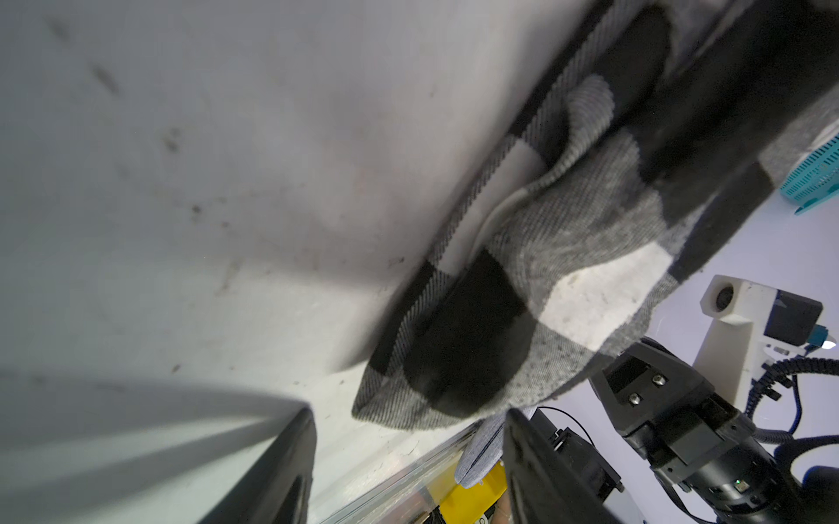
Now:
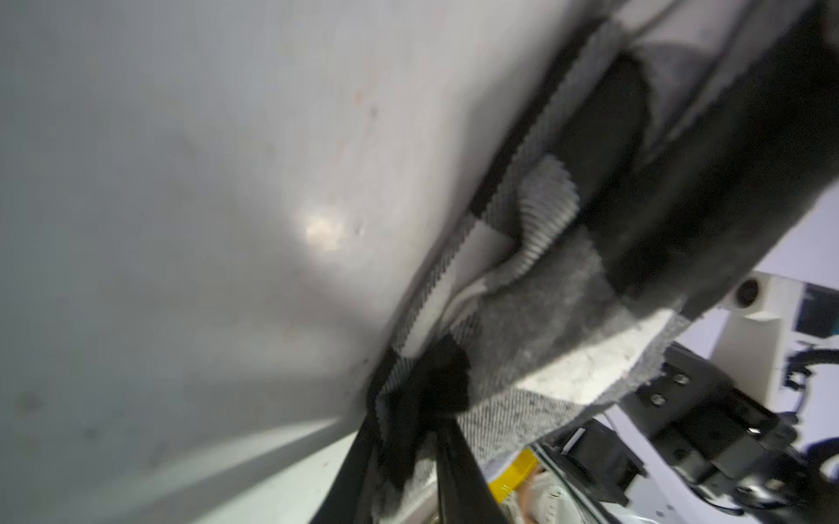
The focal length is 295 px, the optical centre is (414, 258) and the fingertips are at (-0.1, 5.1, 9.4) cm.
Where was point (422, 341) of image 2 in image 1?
[457, 257]
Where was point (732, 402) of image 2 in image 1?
[708, 407]
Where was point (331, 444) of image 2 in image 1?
[349, 368]
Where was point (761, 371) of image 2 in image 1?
[733, 374]
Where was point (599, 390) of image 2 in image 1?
[607, 335]
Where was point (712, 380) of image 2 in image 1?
[689, 382]
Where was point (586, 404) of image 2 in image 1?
[595, 350]
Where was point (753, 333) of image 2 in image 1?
[730, 338]
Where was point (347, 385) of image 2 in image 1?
[383, 282]
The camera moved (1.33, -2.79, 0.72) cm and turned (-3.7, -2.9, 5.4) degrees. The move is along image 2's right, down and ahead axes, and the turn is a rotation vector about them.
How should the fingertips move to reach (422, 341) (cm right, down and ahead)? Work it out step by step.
Match in image 1: (457, 257)
Lens distortion: small
With the camera's turn undone = (457, 257) rotated by (3.7, 2.9, -5.4) degrees = (471, 233)
Disparity in y = 233 - 341 = -108 px
Pixels from centre = 233 - 258 = -25 px
Depth = (focal length × move down - pixels from centre × move ahead) / disparity = (295 × (-2.79) - (-25) × 0.72) / (-108) = (-823.05 - (-18)) / (-108) = -805.05 / (-108) = 7.5 cm
Right of the camera = (x - centre x) × depth / focal length = (422 - 414) × 7.5 / 295 = 0.2 cm
Down from the camera = (y - centre y) × depth / focal length = (341 - 258) × 7.5 / 295 = 2.1 cm
From the fingertips = (right, down, depth) - fingertips = (0.2, 2.1, 7.5) - (-0.1, 5.1, 9.4) = (0.3, -3.0, -1.9) cm
Between the fingers? no
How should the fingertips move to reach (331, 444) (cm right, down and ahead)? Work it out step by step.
Match in image 1: (349, 368)
Lens distortion: small
With the camera's turn undone = (349, 368) rotated by (3.7, 2.9, -5.4) degrees = (375, 351)
Disparity in y = 351 - 444 = -93 px
Pixels from centre = 351 - 258 = 93 px
Depth = (focal length × move down - pixels from centre × move ahead) / disparity = (295 × (-2.79) - 93 × 0.72) / (-93) = (-823.05 - 66.96) / (-93) = -890.01 / (-93) = 9.6 cm
Right of the camera ≈ -2.7 cm
Down from the camera ≈ 5.7 cm
From the fingertips = (right, down, depth) - fingertips = (-2.7, 5.7, 9.6) - (-0.1, 5.1, 9.4) = (-2.6, 0.6, 0.2) cm
Between the fingers? maybe
